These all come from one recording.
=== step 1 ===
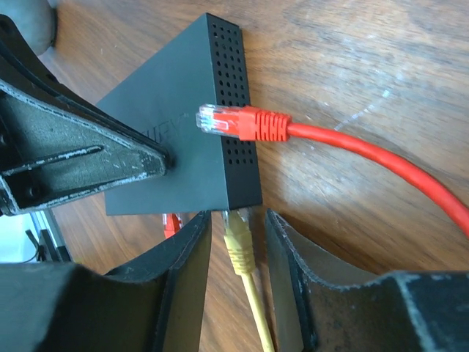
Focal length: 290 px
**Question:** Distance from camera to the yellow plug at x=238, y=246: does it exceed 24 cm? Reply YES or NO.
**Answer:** NO

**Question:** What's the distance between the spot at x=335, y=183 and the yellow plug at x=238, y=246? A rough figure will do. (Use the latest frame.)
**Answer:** Close to 6 cm.

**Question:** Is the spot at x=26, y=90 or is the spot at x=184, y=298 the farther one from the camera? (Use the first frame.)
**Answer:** The spot at x=26, y=90 is the more distant one.

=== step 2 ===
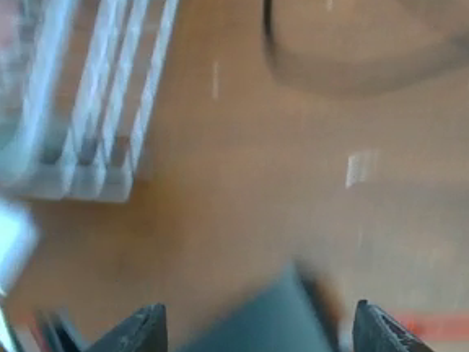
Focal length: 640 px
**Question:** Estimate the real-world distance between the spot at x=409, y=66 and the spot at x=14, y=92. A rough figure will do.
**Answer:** They're about 39 cm apart.

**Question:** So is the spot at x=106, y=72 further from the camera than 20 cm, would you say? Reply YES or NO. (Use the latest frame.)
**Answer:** YES

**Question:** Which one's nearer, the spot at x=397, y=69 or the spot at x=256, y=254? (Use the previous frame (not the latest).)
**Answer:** The closer one is the spot at x=397, y=69.

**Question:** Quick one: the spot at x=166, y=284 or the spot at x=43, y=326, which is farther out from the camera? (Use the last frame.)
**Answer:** My answer is the spot at x=166, y=284.

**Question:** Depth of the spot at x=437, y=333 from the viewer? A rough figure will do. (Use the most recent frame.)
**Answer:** The camera is 32 cm from the spot at x=437, y=333.

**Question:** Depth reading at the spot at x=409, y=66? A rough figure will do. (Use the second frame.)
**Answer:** About 37 cm.

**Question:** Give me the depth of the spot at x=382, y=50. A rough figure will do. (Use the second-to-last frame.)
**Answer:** Around 11 cm.

